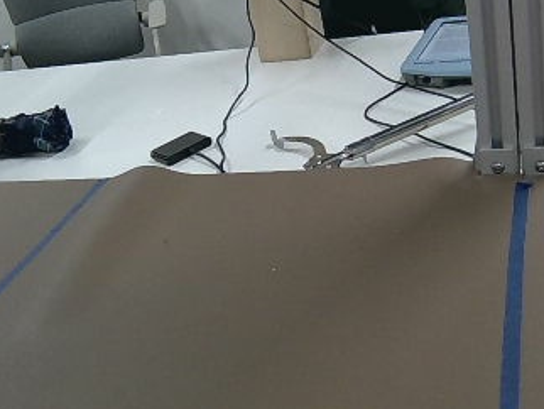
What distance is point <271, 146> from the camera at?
102.2 centimeters
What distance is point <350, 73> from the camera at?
120.0 centimeters
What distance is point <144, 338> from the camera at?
53.6 centimeters
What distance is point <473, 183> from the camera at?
62.2 centimeters
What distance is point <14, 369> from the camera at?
53.5 centimeters
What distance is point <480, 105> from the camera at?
59.2 centimeters
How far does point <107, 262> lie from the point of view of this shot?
63.5 centimeters
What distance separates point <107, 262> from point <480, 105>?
32.0 centimeters
